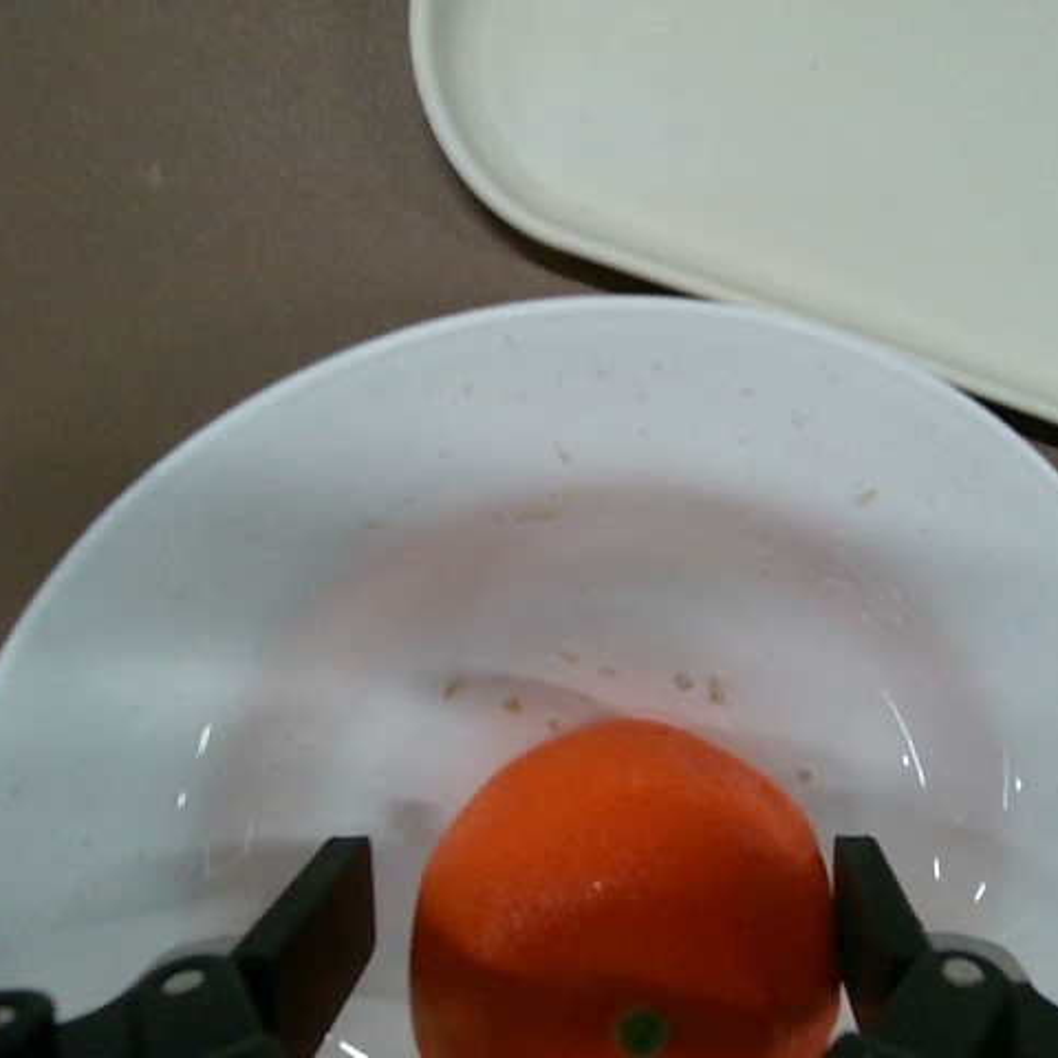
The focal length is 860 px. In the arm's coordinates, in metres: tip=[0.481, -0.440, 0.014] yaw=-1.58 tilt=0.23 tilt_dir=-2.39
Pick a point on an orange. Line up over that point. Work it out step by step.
Orange: at (622, 902)
Going straight down, the gripper lands at: (603, 861)
Gap right in the picture ≈ 0.000 m
Gap up in the picture ≈ 0.019 m (measured parallel to the ground, though from here the point appears below the landing spot)
Picture right, in the arm's axes = (cos(yaw), sin(yaw)) = (cos(-1.58), sin(-1.58)) = (-0.009, -1.000)
Picture up, in the arm's axes = (-sin(yaw), cos(yaw)) = (1.000, -0.009)
Move = gap right · picture right + gap up · picture up = 0.000 · (-0.009, -1.000) + 0.019 · (1.000, -0.009) = (0.019, 0.000) m
Goal = tip + move = (0.481, -0.440) + (0.019, 0.000) = (0.500, -0.440) m
Length of the move = √(0.019² + 0.000²) = 0.019 m
Already lined up (within 0.02 m)? 0.019 < 0.02, so yes
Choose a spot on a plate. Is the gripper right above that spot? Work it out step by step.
Plate: at (510, 523)
Going straight down, the gripper lands at: (603, 861)
Gap right in the picture ≈ -0.014 m
Gap up in the picture ≈ 0.065 m
Picture right, in the arm's axes = (cos(yaw), sin(yaw)) = (cos(-1.58), sin(-1.58)) = (-0.009, -1.000)
Picture up, in the arm's axes = (-sin(yaw), cos(yaw)) = (1.000, -0.009)
Move = gap right · picture right + gap up · picture up = -0.014 · (-0.009, -1.000) + 0.065 · (1.000, -0.009) = (0.065, 0.013) m
Goal = tip + move = (0.481, -0.440) + (0.065, 0.013) = (0.546, -0.427) m
Length of the move = √(0.065² + 0.013²) = 0.066 m
Lined up (within 0.02 m)? 0.066 ≥ 0.02, so no
